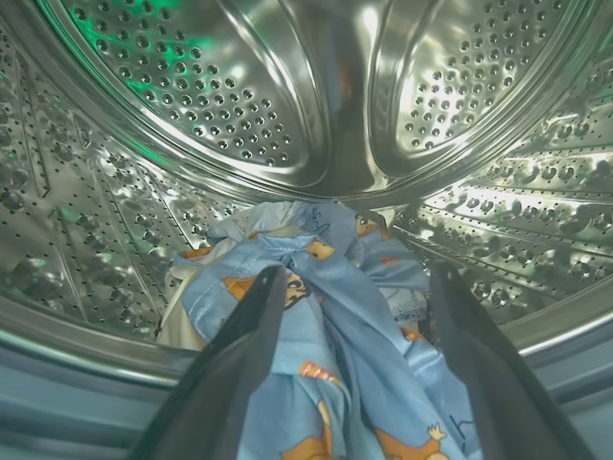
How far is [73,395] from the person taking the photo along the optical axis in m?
0.14

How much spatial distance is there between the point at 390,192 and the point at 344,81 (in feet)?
0.43

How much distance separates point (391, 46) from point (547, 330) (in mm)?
246

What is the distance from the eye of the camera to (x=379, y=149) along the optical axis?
14.12 inches

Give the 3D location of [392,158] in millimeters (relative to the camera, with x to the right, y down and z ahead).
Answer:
(88, -73, 365)

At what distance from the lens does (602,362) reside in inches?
5.03

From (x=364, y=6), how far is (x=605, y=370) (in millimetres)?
276

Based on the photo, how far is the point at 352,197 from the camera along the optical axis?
39.5 cm

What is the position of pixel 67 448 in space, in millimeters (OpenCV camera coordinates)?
(-75, 69, 129)

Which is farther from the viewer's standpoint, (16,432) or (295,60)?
(295,60)

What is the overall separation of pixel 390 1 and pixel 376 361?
0.26 meters

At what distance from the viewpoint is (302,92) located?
32.5cm

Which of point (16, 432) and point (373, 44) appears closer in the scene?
point (16, 432)

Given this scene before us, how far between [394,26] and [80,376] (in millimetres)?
295

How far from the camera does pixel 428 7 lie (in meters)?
0.27

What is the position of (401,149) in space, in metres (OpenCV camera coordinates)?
(0.097, -0.082, 0.359)

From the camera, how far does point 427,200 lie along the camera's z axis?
36.8 centimetres

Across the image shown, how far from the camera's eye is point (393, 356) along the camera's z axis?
0.16m

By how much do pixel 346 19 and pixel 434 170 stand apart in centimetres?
17.3

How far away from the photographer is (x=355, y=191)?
39.3 centimetres
